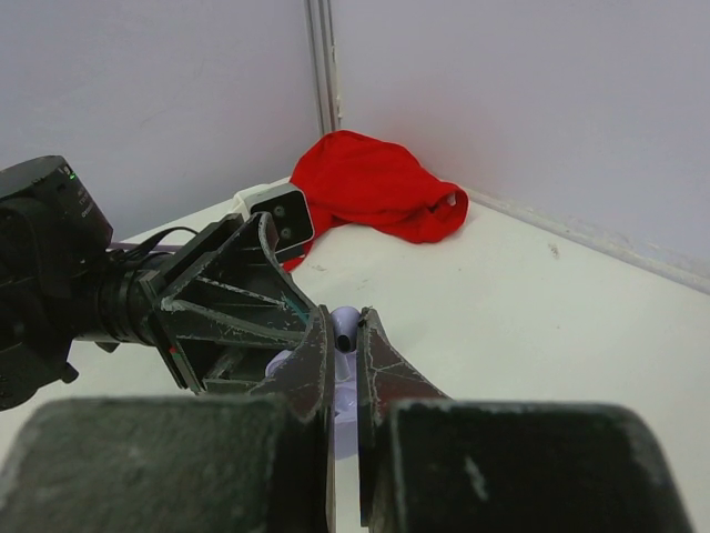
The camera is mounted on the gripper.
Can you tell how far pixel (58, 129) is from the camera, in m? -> 0.568
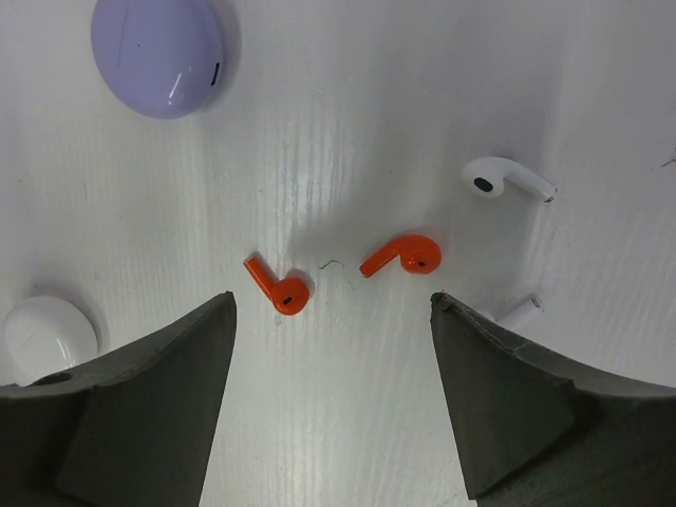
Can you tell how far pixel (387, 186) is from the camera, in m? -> 0.157
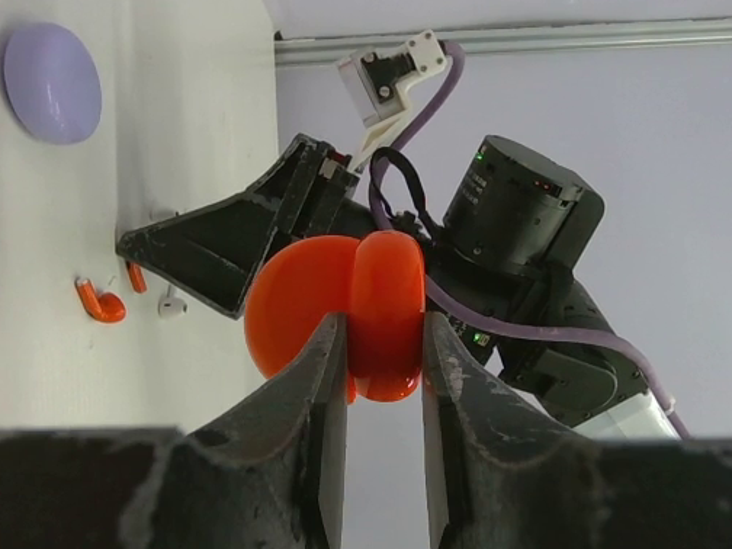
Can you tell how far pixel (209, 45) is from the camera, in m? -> 0.498
